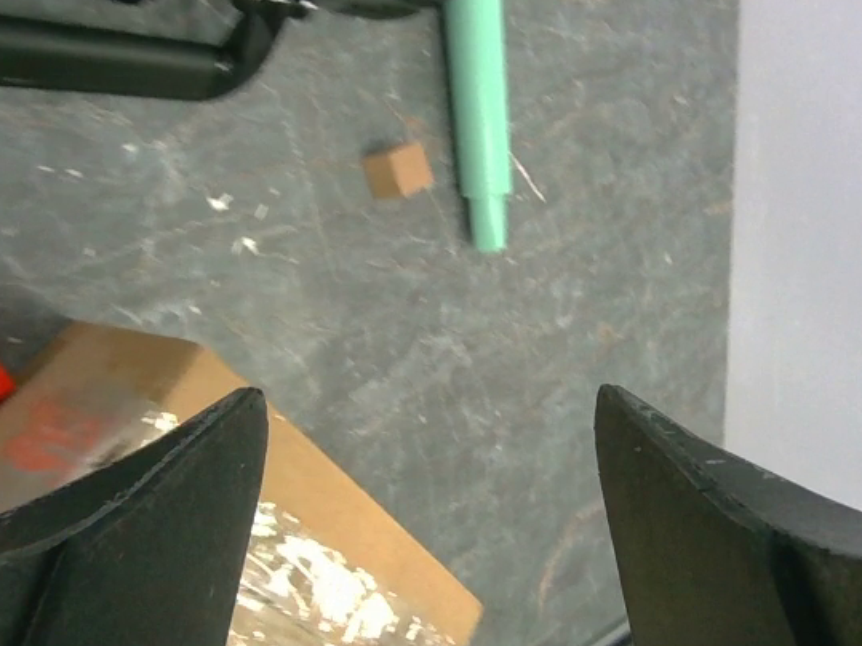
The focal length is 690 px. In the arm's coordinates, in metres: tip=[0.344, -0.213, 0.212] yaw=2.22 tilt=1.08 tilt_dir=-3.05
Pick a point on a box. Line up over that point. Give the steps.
Box: pixel (117, 382)
Going straight down, the gripper lands at: (94, 347)
Offset right in the picture ~ -0.023 m, ignoring height (the point only appears right of the landing spot because of the viewpoint)
Offset up in the picture ~ -0.004 m
Picture right, in the arm's axes = (cos(yaw), sin(yaw)) = (cos(2.22), sin(2.22)) = (-0.605, 0.797)
Picture up, in the arm's axes = (-sin(yaw), cos(yaw)) = (-0.797, -0.605)
Move = offset right * picture right + offset up * picture up = -0.023 * (-0.605, 0.797) + (-0.004) * (-0.797, -0.605) = (0.017, -0.016) m
Target = tip + move = (0.344, -0.213) + (0.017, -0.016) = (0.361, -0.229) m
Length of the move = sqrt(0.017**2 + (-0.016)**2) = 0.023 m
Lined up before moving (within 0.02 m)? 0.023 >= 0.02, so no
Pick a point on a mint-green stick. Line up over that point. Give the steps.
Mint-green stick: pixel (474, 7)
Going straight down, the gripper lands at: (94, 347)
Offset right in the picture ~ 0.200 m
Offset up in the picture ~ 0.187 m
Picture right, in the arm's axes = (cos(yaw), sin(yaw)) = (cos(2.22), sin(2.22)) = (-0.605, 0.797)
Picture up, in the arm's axes = (-sin(yaw), cos(yaw)) = (-0.797, -0.605)
Move = offset right * picture right + offset up * picture up = 0.200 * (-0.605, 0.797) + 0.187 * (-0.797, -0.605) = (-0.270, 0.046) m
Target = tip + move = (0.344, -0.213) + (-0.270, 0.046) = (0.074, -0.167) m
Length of the move = sqrt((-0.270)**2 + 0.046**2) = 0.274 m
Lined up before moving (within 0.02 m)? 0.274 >= 0.02, so no
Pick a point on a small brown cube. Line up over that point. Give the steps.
Small brown cube: pixel (399, 175)
Going straight down, the gripper lands at: (94, 347)
Offset right in the picture ~ 0.148 m
Offset up in the picture ~ 0.086 m
Picture right, in the arm's axes = (cos(yaw), sin(yaw)) = (cos(2.22), sin(2.22)) = (-0.605, 0.797)
Picture up, in the arm's axes = (-sin(yaw), cos(yaw)) = (-0.797, -0.605)
Move = offset right * picture right + offset up * picture up = 0.148 * (-0.605, 0.797) + 0.086 * (-0.797, -0.605) = (-0.158, 0.066) m
Target = tip + move = (0.344, -0.213) + (-0.158, 0.066) = (0.186, -0.147) m
Length of the move = sqrt((-0.158)**2 + 0.066**2) = 0.171 m
Lined up before moving (within 0.02 m)? 0.171 >= 0.02, so no
